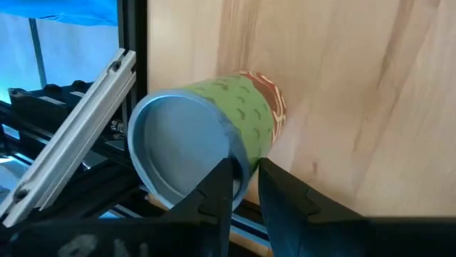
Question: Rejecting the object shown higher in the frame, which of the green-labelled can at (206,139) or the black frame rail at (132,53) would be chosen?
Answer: the green-labelled can

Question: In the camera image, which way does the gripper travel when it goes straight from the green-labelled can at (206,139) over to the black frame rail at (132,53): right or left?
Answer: left

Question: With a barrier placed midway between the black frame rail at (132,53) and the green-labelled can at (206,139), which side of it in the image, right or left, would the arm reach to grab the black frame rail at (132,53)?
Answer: left

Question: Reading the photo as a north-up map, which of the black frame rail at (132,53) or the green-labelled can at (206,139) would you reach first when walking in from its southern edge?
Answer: the green-labelled can

